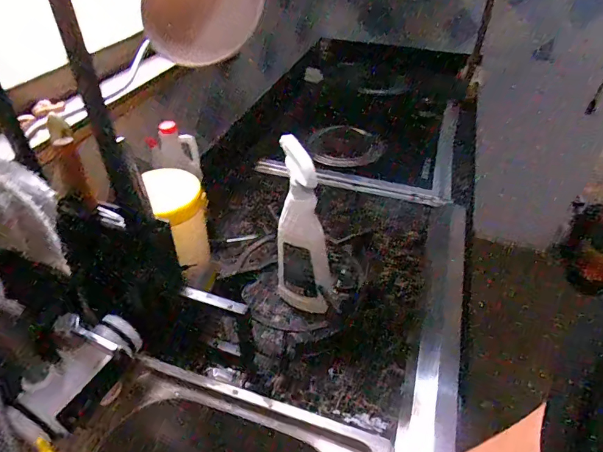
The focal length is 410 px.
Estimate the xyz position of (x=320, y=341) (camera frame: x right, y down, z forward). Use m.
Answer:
(0.027, 0.171, 0.607)

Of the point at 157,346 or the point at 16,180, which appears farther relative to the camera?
the point at 157,346

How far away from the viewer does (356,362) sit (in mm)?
596

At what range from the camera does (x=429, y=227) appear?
0.553 meters

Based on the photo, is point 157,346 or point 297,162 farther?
point 157,346

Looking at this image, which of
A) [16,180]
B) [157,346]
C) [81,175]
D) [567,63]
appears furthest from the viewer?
[157,346]

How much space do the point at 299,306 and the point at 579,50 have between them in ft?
1.588

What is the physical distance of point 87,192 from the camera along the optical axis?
0.524 metres

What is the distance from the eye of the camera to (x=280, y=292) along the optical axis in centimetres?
67.7

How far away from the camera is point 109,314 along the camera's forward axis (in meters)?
0.541

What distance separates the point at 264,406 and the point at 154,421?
220 millimetres

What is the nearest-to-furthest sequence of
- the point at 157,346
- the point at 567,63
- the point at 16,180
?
the point at 567,63 < the point at 16,180 < the point at 157,346

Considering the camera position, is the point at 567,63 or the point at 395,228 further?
the point at 395,228

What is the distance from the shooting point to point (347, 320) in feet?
1.996

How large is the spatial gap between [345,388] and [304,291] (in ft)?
0.506

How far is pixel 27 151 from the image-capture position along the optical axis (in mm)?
465

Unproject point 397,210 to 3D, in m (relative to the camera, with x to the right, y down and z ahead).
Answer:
(0.129, -0.021, 0.550)

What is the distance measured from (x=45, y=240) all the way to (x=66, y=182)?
5.37 inches

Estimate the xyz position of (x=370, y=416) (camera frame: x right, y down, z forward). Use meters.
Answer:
(0.091, 0.252, 0.543)

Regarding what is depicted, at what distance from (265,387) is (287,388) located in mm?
31

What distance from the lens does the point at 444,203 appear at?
53.3cm

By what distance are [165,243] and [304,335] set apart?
0.241 metres

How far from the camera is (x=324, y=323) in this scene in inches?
24.13
